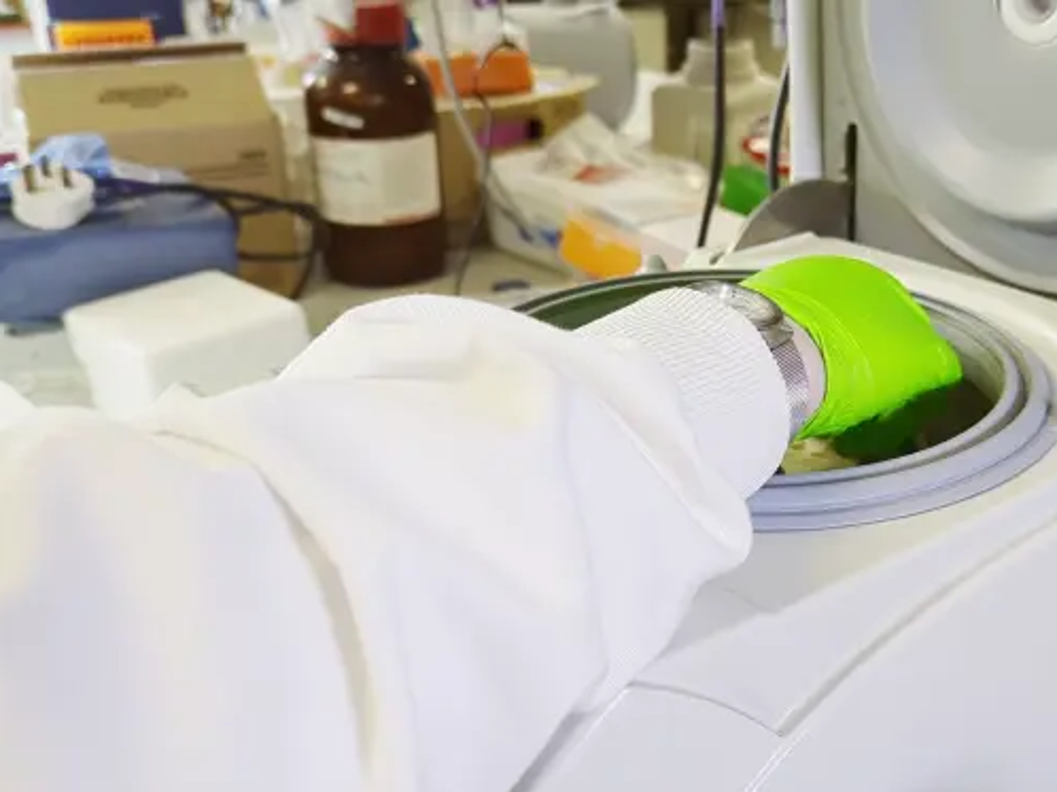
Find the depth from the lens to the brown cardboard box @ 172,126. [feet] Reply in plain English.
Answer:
Looking through the camera, the brown cardboard box @ 172,126 is about 5 feet away.
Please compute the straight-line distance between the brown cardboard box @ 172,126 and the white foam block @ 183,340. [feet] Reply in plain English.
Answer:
The estimated distance from the white foam block @ 183,340 to the brown cardboard box @ 172,126 is 1 foot.
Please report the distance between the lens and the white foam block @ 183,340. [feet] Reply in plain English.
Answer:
The camera is separated from the white foam block @ 183,340 by 4 feet.
